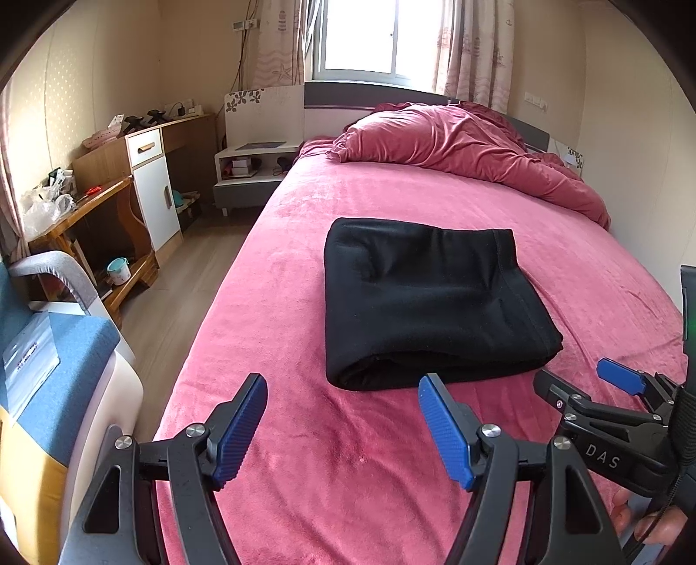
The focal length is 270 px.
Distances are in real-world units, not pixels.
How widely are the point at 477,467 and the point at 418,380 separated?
0.638 ft

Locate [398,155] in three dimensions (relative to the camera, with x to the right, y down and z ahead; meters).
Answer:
(0.222, -0.578, 0.934)

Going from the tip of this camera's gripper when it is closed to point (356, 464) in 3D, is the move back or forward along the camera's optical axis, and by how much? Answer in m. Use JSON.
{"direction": "forward", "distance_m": 0.070}

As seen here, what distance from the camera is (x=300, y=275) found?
386 mm

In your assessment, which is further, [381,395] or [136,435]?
[136,435]

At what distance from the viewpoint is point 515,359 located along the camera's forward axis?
0.225m

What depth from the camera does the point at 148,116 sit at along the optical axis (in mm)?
1063

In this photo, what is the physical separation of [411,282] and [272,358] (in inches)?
6.84

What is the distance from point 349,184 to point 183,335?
2.524ft

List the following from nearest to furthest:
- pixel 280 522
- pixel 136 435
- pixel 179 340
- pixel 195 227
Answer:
pixel 280 522 → pixel 136 435 → pixel 179 340 → pixel 195 227

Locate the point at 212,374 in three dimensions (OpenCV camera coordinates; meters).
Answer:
(-0.142, 0.079, 0.260)

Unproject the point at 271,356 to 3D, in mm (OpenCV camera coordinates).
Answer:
(-78, 60, 281)

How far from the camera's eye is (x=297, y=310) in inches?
13.06

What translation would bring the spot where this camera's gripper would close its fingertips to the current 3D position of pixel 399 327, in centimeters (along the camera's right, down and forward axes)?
(4.9, -1.3, 9.7)

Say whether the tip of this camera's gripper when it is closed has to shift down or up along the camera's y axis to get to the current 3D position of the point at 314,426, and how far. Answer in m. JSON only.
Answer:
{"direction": "down", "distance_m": 0.079}

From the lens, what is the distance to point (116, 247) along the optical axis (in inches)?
36.34

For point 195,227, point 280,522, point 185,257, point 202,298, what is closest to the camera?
point 280,522

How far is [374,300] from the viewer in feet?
0.836

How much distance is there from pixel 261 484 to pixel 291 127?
1.815 meters

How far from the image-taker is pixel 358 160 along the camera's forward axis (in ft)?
3.111

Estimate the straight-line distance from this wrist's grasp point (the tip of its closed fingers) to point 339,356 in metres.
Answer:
0.090

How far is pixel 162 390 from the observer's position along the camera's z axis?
685 millimetres

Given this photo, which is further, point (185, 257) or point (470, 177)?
point (185, 257)

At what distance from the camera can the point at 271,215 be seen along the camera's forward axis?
0.549m

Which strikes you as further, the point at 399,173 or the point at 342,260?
the point at 399,173

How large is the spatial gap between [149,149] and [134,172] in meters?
0.160

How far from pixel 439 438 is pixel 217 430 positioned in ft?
0.261
